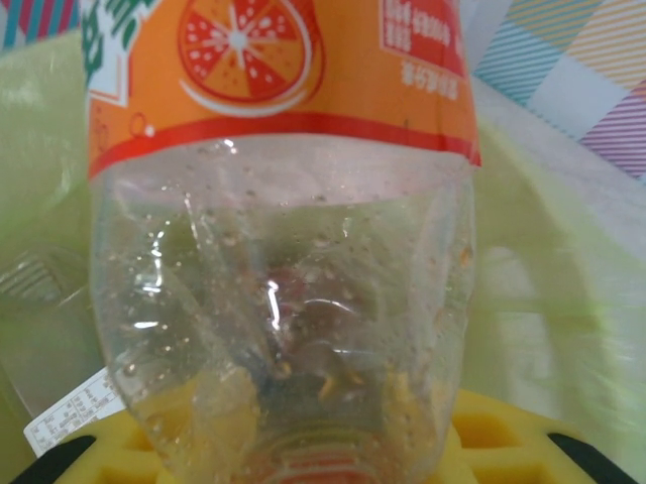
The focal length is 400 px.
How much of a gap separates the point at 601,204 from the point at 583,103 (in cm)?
13.2

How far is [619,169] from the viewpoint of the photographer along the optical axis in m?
0.513

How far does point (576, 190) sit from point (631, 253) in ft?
0.316

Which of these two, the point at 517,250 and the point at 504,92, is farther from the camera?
the point at 504,92

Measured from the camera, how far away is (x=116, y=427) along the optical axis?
0.065 metres

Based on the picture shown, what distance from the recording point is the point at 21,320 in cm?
20.5

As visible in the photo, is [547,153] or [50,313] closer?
[50,313]

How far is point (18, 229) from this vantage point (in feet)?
0.601

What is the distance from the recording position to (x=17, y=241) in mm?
186

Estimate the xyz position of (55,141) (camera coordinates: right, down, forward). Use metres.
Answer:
(-0.116, -0.045, 0.173)

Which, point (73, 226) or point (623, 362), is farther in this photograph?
point (623, 362)

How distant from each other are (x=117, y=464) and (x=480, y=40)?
0.629 m

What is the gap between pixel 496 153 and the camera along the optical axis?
512 millimetres

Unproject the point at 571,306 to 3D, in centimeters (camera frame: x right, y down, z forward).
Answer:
(28.2, 6.9, 43.4)

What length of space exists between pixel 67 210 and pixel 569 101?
1.902 feet

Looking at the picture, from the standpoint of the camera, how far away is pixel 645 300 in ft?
1.452

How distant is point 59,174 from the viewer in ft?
0.608

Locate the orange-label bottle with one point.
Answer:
(273, 262)
